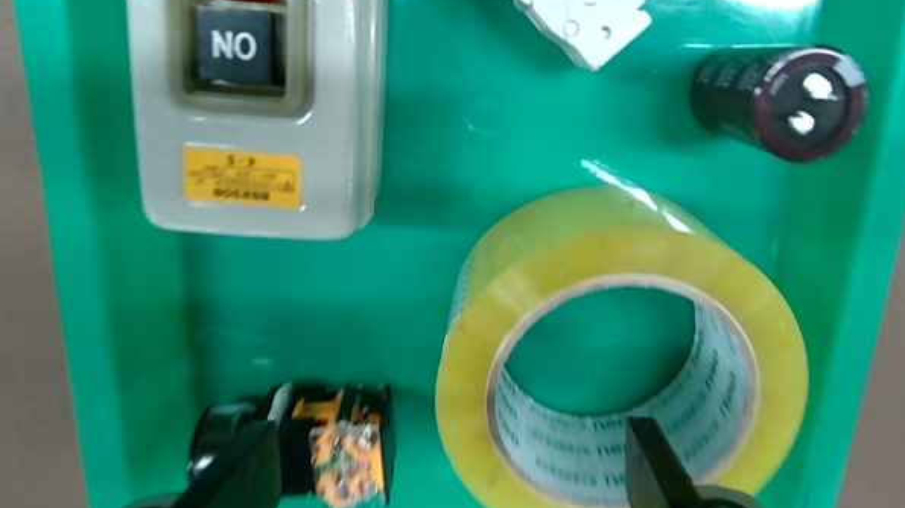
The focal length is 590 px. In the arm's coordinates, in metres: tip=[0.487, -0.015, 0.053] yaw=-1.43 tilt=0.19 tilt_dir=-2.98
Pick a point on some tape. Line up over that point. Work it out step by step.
Tape: pixel (542, 467)
Going straight down, the gripper lands at: (456, 408)
Error right in the image ≈ 0.027 m
Error up in the image ≈ -0.032 m
Image right, in the arm's axes = (cos(yaw), sin(yaw)) = (cos(-1.43), sin(-1.43)) = (0.140, -0.990)
Image up, in the arm's axes = (-sin(yaw), cos(yaw)) = (0.990, 0.140)
Move = error right × image right + error up × image up = 0.027 × (0.140, -0.990) + (-0.032) × (0.990, 0.140) = (-0.028, -0.031) m
Target = tip + move = (0.487, -0.015) + (-0.028, -0.031) = (0.459, -0.046) m
Length of the move = √((-0.028)² + (-0.031)²) = 0.042 m
Already lined up (within 0.02 m)? 0.042 ≥ 0.02, so no
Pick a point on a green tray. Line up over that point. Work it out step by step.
Green tray: pixel (180, 323)
Going straight down, the gripper lands at: (456, 408)
Error right in the image ≈ -0.101 m
Error up in the image ≈ 0.010 m
Image right, in the arm's axes = (cos(yaw), sin(yaw)) = (cos(-1.43), sin(-1.43)) = (0.140, -0.990)
Image up, in the arm's axes = (-sin(yaw), cos(yaw)) = (0.990, 0.140)
Move = error right × image right + error up × image up = -0.101 × (0.140, -0.990) + 0.010 × (0.990, 0.140) = (-0.004, 0.101) m
Target = tip + move = (0.487, -0.015) + (-0.004, 0.101) = (0.483, 0.086) m
Length of the move = √((-0.004)² + 0.101²) = 0.101 m
Already lined up (within 0.02 m)? 0.101 ≥ 0.02, so no
